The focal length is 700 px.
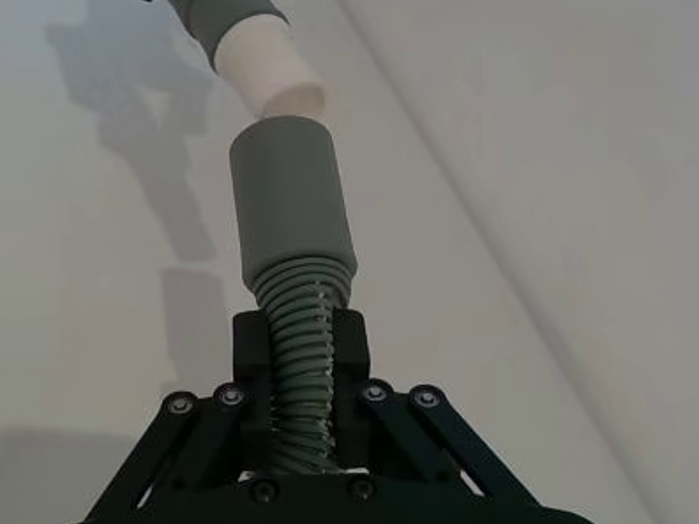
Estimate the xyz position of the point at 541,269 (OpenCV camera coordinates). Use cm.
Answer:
(15.8, 0.6, 60.1)

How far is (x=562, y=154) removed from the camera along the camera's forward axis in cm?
59.4

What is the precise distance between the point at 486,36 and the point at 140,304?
45.6 cm

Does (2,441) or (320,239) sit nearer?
(320,239)

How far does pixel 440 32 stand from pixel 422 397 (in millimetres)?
578

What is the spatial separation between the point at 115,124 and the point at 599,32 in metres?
0.399

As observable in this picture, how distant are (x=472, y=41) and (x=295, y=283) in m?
0.537

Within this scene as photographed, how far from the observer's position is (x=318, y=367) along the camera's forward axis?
15.8 cm

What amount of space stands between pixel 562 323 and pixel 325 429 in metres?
0.467

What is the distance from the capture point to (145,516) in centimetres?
10.7

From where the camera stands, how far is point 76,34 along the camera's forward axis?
1.256 ft

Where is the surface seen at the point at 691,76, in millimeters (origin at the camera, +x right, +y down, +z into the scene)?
(246, -135, 528)

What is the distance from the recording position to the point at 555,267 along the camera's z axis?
23.36 inches

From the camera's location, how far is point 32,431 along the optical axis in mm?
239

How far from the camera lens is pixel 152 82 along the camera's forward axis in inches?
15.69

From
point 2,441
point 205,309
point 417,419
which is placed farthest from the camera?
point 205,309

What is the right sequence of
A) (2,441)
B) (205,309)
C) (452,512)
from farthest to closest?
1. (205,309)
2. (2,441)
3. (452,512)

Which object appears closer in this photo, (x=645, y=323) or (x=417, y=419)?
(x=417, y=419)

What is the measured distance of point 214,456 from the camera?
13.2 centimetres

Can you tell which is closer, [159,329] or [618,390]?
[159,329]

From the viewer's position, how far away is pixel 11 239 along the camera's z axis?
0.282 metres

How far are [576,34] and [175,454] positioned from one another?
545 millimetres

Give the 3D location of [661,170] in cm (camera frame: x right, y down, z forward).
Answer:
(22.9, -6.8, 53.9)
